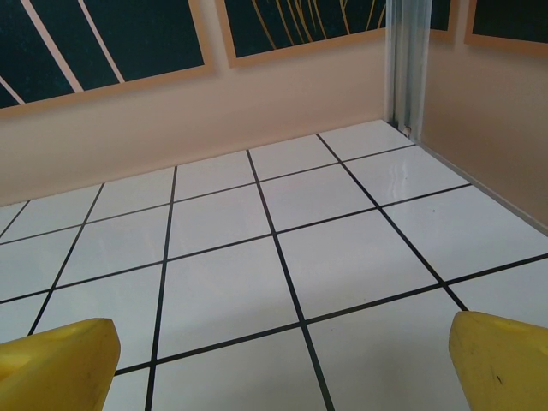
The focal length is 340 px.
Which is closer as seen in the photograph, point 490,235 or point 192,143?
point 490,235

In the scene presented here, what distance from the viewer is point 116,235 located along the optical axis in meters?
0.346

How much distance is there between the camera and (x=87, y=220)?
0.380 m

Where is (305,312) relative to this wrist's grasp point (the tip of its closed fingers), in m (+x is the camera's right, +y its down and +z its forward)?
(0.019, 0.036, 0.136)

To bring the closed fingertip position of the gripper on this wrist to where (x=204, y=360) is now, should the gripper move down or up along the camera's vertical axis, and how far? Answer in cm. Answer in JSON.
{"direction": "down", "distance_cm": 6.0}

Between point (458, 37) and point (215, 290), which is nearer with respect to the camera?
point (215, 290)

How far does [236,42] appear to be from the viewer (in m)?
0.434

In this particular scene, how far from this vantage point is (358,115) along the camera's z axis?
0.516m

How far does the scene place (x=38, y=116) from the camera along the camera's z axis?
435mm

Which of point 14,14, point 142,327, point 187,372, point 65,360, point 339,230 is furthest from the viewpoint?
point 14,14

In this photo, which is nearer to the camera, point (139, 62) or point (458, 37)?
point (458, 37)

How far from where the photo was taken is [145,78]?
0.436 meters

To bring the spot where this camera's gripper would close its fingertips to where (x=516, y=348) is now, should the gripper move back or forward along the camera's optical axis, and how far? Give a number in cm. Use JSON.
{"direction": "back", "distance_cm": 2.5}

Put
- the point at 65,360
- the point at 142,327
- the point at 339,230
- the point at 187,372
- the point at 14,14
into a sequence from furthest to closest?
the point at 14,14
the point at 339,230
the point at 142,327
the point at 187,372
the point at 65,360

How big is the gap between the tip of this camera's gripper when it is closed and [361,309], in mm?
146

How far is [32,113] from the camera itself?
43.2cm

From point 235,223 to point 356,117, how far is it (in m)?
0.293

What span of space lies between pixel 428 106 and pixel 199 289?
1.317ft

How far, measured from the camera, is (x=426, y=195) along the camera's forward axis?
1.039 ft

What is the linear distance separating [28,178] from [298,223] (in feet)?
1.333

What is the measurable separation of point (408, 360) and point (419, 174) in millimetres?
212

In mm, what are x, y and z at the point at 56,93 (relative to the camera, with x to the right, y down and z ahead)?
(-276, -147, 426)

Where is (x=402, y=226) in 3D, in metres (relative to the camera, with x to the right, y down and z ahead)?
(0.109, 0.015, 0.286)

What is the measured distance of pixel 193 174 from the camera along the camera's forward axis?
0.433 m

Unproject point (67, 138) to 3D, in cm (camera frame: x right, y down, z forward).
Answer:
(-28.1, -9.6, 45.5)

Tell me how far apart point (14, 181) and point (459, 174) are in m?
0.575

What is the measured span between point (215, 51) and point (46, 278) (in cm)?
32.5
